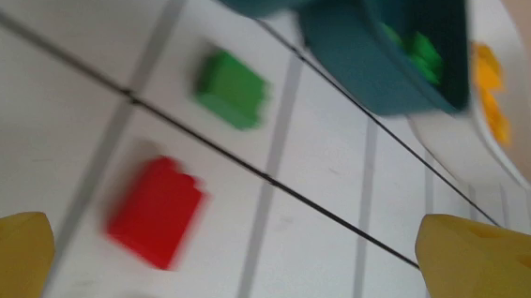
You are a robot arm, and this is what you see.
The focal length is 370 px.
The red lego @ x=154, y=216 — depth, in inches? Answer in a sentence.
The depth of the red lego @ x=154, y=216 is 6.3 inches.
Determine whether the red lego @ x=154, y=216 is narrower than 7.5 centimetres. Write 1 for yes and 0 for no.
1
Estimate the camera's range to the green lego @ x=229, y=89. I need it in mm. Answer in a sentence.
The green lego @ x=229, y=89 sits 205 millimetres from the camera.
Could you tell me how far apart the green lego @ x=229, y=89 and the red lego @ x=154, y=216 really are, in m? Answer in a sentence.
A straight line from the green lego @ x=229, y=89 to the red lego @ x=154, y=216 would be 0.079 metres long.
